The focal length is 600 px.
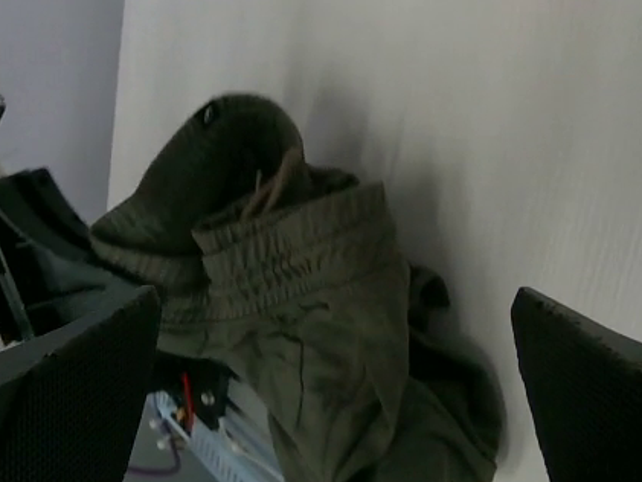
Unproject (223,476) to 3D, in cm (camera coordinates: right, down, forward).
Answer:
(-10.3, 24.6, 63.1)

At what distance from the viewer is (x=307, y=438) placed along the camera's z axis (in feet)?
1.16

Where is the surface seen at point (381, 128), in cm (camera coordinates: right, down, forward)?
(4.4, -8.4, 43.9)

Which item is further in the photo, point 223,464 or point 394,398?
point 223,464

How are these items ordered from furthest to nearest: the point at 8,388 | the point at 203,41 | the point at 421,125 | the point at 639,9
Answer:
1. the point at 203,41
2. the point at 421,125
3. the point at 639,9
4. the point at 8,388

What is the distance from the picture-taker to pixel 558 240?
341mm

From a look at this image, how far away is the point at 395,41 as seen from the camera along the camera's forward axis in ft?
1.40

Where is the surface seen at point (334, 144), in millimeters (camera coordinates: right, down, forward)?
(10, -79, 479)

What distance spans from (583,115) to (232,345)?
0.25 meters

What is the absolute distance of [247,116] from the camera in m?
0.38

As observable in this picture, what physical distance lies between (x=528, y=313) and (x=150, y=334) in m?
0.09

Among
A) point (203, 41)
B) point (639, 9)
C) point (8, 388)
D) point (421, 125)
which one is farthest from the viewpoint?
point (203, 41)

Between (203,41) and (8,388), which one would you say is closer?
(8,388)

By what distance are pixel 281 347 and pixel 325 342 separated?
0.102ft

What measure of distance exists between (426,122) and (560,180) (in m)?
0.11

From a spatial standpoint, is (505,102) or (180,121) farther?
(180,121)

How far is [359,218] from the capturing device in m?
0.34

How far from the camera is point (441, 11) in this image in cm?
39.6

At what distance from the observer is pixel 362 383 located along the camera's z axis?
1.109 ft

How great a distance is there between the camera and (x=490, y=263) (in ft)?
1.23

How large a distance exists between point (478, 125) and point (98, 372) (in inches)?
12.48

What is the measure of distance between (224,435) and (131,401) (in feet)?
1.72

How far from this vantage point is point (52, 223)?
366 millimetres
